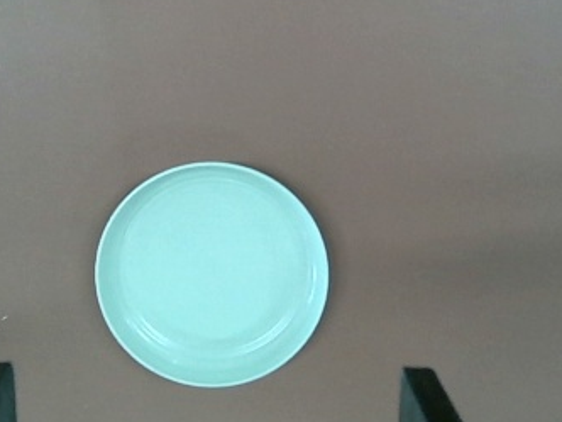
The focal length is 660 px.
Prompt: Forward gap along the tool axis between gripper tips and the green plate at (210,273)? I need it in centimeters. Roughly is fine. Use a full sentence.
Response: Looking down the gripper's axis, the fingertips are behind the green plate by 40cm.

Prompt: Determine whether the gripper is lined up with the green plate to a tolerance of 4cm. (yes/no)
Response: No.

